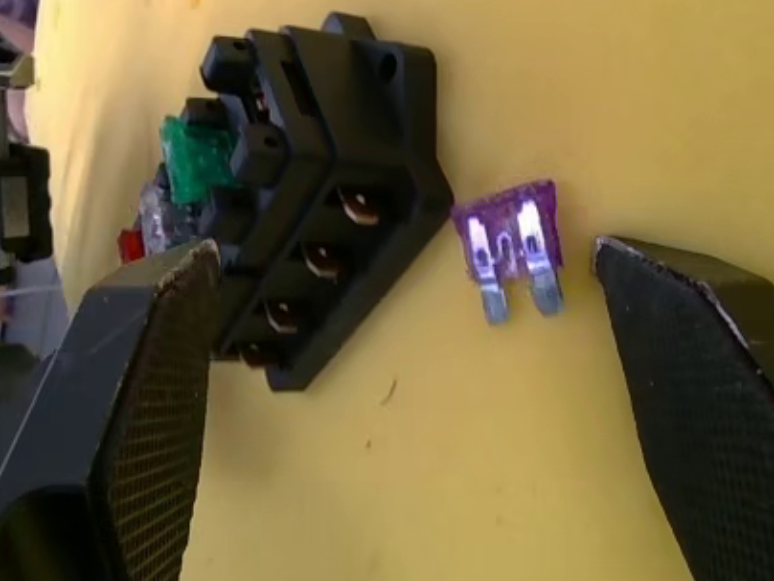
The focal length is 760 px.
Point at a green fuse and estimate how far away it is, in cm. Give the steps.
Pixel: (196, 152)
Opposite edges: (196, 124), (202, 201)
Size in the image = √((202 − 196)² + (201 − 124)²) = 77 px
True size ≈ 1.5 cm
Distance from the camera = focal length × true size ÷ size in the image = 760 × 1.5 ÷ 77 = 14.8 cm
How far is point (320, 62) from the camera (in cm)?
13.0
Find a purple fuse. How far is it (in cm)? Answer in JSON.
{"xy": [506, 229], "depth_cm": 11.0}
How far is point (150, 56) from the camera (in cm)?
27.2
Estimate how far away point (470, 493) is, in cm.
11.6
